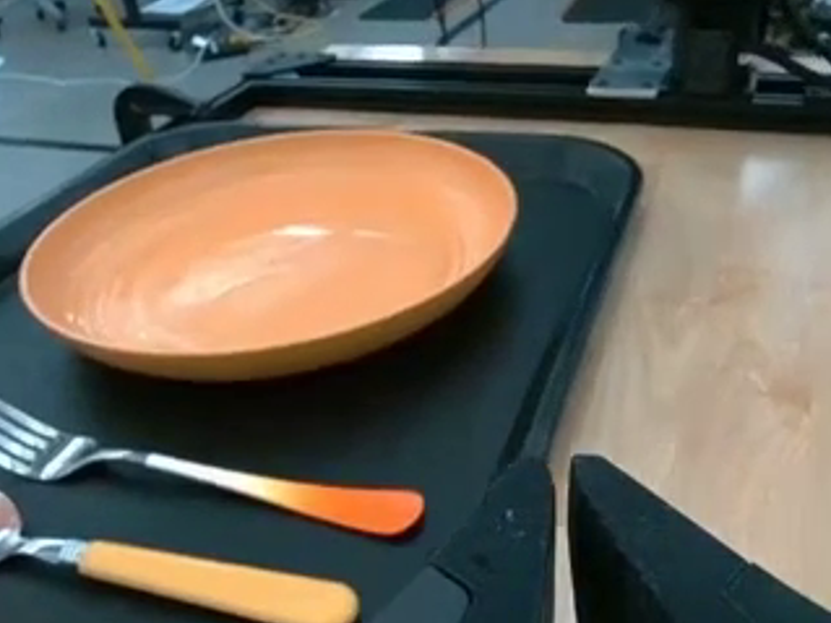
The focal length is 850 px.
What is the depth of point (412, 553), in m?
0.297
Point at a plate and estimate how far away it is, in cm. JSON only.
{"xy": [267, 256], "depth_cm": 48.8}
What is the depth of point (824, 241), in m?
0.463
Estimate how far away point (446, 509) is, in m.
0.314
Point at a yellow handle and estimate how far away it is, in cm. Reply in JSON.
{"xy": [295, 600], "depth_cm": 27.3}
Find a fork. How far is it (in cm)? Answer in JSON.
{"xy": [6, 436], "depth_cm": 37.0}
